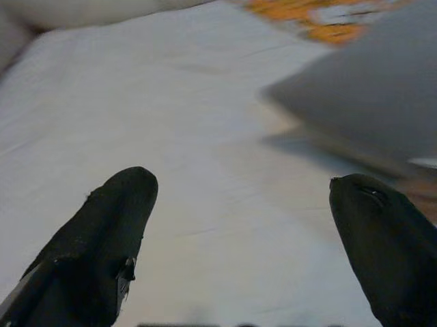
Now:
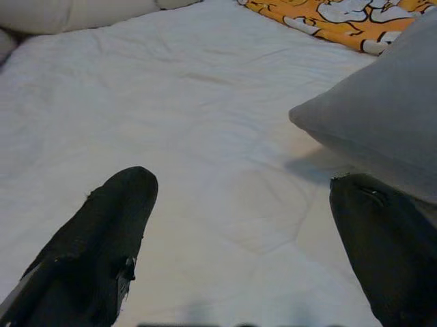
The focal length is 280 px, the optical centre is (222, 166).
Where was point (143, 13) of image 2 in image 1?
[149, 12]
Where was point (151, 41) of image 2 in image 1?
[155, 37]
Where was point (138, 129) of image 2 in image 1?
[137, 109]
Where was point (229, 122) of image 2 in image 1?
[214, 105]
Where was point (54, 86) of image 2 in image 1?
[67, 73]
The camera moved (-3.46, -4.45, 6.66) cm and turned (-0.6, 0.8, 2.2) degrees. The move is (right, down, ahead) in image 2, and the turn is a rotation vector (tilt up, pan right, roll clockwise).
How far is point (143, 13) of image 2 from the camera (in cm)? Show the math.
Match in image 1: (149, 12)
Lens distortion: small
Without the rotation = (149, 12) rotated by (0.6, -0.8, -2.2) degrees = (138, 11)
Disparity in x = 138 - 143 = -5 px, too small to triangulate
Estimated depth: about 89.1 cm
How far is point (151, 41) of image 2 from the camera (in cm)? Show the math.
Match in image 1: (155, 37)
Lens distortion: small
Without the rotation = (155, 37) rotated by (0.6, -0.8, -2.2) degrees = (146, 36)
Disparity in x = 146 - 151 = -5 px, too small to triangulate
Estimated depth: about 71.6 cm
